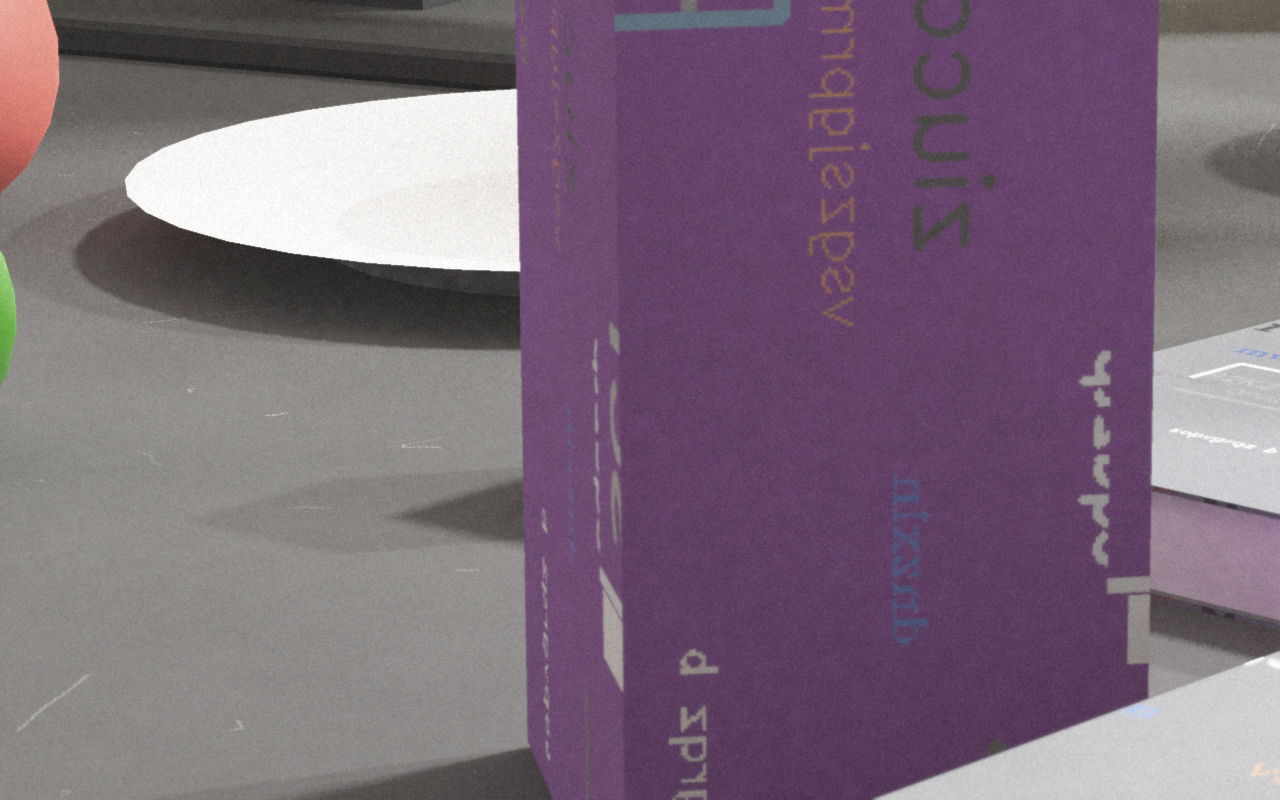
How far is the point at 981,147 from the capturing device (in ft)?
1.88

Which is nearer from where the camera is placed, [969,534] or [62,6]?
[969,534]

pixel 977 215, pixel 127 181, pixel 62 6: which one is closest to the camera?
pixel 977 215

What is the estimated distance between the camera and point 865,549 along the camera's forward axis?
0.58m

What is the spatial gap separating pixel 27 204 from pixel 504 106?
11.8 cm

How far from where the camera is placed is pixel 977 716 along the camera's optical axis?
590 millimetres

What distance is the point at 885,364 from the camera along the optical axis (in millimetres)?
578

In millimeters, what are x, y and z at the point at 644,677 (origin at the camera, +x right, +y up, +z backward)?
(1, -34, -582)

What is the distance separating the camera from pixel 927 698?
58.9cm

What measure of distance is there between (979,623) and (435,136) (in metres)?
0.52

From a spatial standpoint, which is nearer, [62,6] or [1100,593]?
[1100,593]

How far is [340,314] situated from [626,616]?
1.270 ft

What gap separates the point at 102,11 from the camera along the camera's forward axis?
128.6cm

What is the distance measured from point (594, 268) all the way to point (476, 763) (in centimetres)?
10.9

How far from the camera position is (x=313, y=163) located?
3.498ft

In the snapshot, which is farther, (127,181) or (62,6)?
(62,6)

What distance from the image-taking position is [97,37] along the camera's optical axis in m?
1.27

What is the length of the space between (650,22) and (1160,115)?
621 mm

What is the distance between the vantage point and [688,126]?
56.7 centimetres

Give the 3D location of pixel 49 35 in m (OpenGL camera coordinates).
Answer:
(-0.130, 0.080, -1.038)

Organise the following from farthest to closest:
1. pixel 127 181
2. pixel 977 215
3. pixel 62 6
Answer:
pixel 62 6 → pixel 127 181 → pixel 977 215

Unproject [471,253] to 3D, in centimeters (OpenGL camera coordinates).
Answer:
(-3.6, 3.1, -99.7)

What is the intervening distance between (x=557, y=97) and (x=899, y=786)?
0.332 feet
